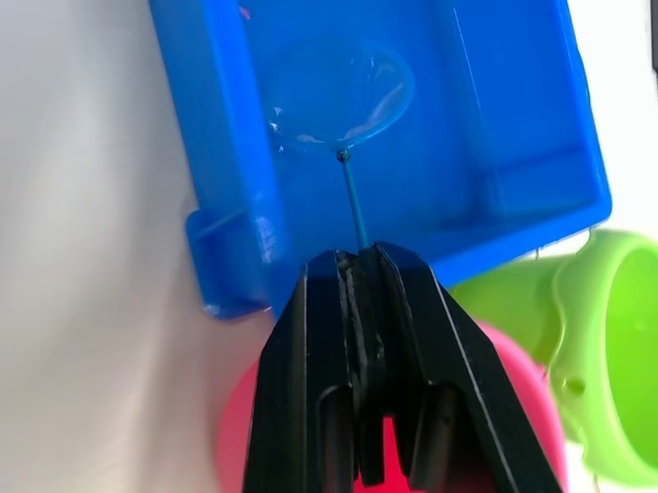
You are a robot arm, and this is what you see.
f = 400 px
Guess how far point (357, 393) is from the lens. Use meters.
0.06 meters
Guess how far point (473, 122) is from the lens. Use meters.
0.24 meters
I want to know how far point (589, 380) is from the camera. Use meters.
0.18 meters
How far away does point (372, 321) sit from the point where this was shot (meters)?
0.07 meters
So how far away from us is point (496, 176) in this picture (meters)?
0.24 meters
